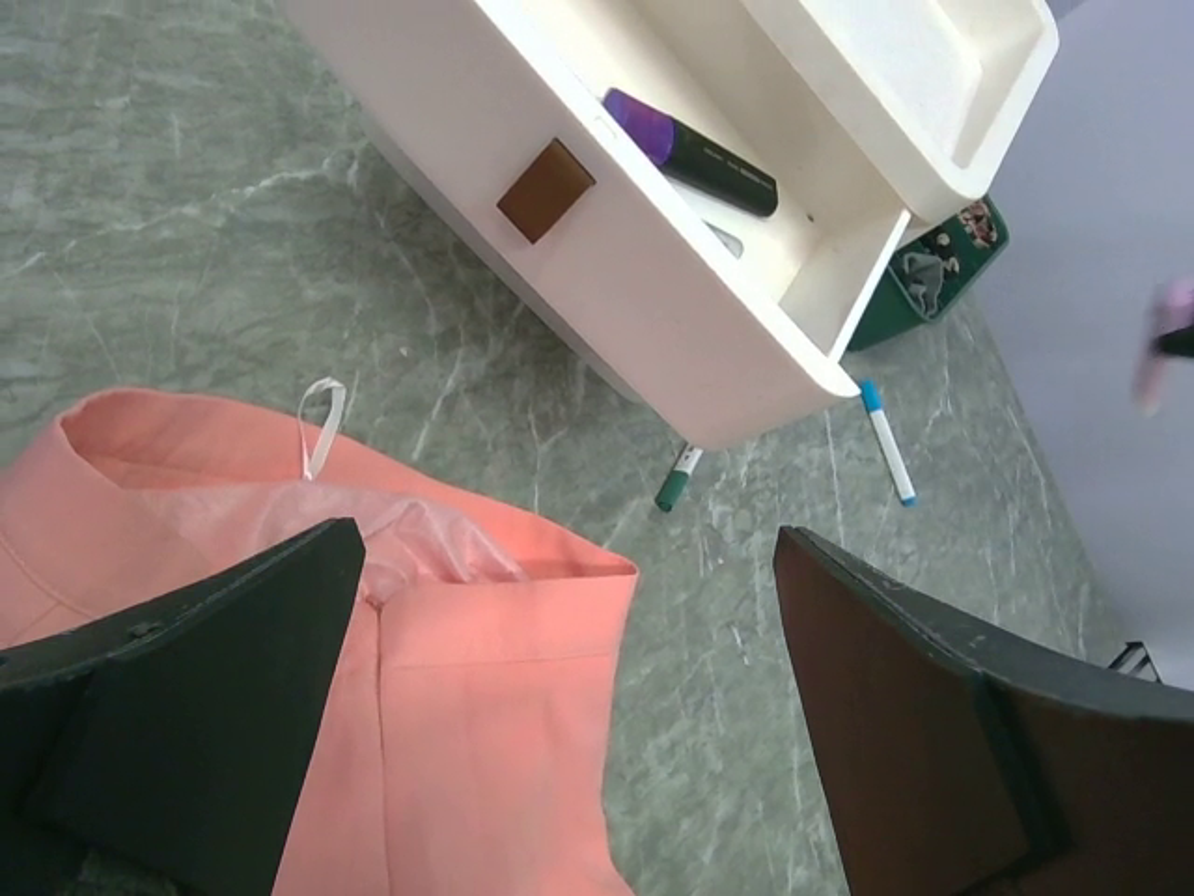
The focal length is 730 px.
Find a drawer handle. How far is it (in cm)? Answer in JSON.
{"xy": [549, 187], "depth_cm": 25.8}
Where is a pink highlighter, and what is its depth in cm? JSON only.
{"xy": [1170, 307], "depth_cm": 44.5}
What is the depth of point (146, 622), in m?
0.09
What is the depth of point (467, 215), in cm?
29.4
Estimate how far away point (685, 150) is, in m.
0.34
